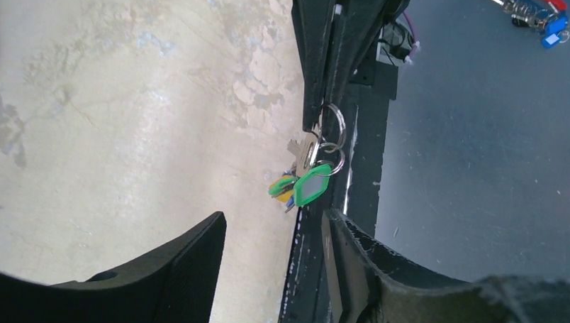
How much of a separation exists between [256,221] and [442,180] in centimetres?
29.4

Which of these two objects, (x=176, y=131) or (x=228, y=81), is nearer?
(x=176, y=131)

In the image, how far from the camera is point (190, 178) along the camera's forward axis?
1.404ft

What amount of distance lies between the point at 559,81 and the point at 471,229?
358 millimetres

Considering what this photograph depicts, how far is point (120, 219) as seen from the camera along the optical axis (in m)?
0.402

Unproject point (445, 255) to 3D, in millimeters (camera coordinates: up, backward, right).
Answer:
(-137, -439, 236)

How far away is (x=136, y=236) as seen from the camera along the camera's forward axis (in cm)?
39.9

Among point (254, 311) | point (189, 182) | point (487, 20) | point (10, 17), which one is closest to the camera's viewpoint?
point (254, 311)

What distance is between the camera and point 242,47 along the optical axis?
49.4 centimetres

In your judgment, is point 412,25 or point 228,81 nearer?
point 228,81

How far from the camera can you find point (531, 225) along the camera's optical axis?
470mm

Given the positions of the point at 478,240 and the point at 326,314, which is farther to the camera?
the point at 478,240

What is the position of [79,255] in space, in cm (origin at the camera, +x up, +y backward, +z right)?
(-11.8, -38.4, -25.7)

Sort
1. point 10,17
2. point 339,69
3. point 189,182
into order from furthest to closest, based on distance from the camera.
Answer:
point 10,17
point 189,182
point 339,69

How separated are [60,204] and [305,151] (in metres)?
0.385

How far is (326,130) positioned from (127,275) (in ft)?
0.362

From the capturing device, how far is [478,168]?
0.484m

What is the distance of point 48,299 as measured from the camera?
0.043m

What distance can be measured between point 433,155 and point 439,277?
454mm

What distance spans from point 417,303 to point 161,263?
63 millimetres

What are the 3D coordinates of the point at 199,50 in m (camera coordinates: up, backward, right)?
(0.175, -0.483, -0.134)

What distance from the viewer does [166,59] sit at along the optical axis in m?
0.471

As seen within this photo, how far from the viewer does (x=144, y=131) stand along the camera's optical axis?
43.7 cm
